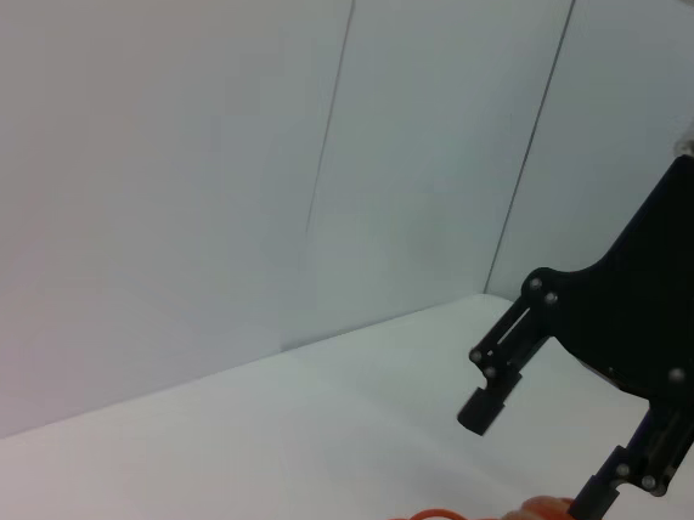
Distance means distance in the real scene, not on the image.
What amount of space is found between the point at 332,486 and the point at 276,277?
0.580 feet

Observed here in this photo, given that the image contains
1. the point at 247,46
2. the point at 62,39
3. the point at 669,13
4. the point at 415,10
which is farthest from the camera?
the point at 669,13

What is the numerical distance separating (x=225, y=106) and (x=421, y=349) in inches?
12.81

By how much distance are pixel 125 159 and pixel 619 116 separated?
0.591m

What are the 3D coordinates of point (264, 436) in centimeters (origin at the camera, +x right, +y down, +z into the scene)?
(-5.4, 11.7, 48.9)

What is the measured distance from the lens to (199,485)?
1.399ft

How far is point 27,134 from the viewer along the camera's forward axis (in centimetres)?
37.0

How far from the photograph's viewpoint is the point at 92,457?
16.93 inches

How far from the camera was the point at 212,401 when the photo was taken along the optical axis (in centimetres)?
51.8

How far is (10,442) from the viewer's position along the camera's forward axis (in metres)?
0.426

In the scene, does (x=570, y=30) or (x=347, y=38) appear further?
(x=570, y=30)

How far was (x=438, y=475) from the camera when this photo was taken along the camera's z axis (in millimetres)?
489

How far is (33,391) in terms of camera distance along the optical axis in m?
0.431

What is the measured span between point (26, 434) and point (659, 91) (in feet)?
2.269

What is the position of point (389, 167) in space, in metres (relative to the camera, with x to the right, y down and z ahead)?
(0.037, -0.081, 0.640)

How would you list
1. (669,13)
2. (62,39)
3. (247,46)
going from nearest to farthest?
(62,39) → (247,46) → (669,13)

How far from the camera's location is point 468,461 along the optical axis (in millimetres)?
516

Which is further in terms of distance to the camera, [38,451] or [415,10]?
[415,10]

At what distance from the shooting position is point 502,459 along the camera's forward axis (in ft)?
1.731

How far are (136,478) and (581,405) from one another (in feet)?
1.297

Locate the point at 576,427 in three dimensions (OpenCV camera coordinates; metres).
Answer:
(0.186, 0.135, 0.604)

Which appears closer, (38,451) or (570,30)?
(38,451)

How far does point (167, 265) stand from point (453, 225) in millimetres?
384
